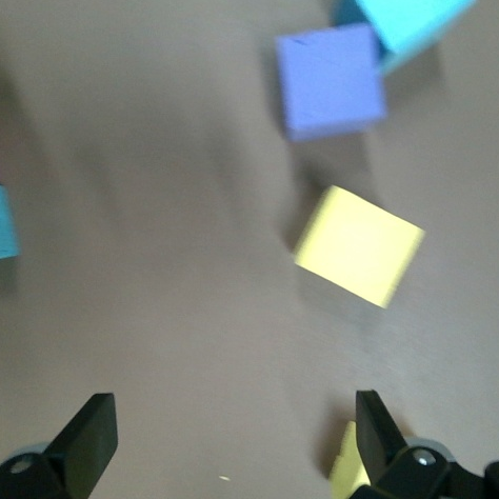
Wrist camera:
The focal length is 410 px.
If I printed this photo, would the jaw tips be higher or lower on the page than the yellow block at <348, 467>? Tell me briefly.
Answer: In the photo, the jaw tips appear higher than the yellow block at <348, 467>.
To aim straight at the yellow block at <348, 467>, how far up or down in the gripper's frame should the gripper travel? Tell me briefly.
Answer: Go 12.9 cm down.
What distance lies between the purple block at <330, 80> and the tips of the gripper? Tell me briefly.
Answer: Looks like 20.2 cm.
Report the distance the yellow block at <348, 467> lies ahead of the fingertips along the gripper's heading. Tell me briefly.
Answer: About 13.7 cm along the axis.
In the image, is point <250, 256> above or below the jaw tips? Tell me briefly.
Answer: In the image, point <250, 256> is above the jaw tips.
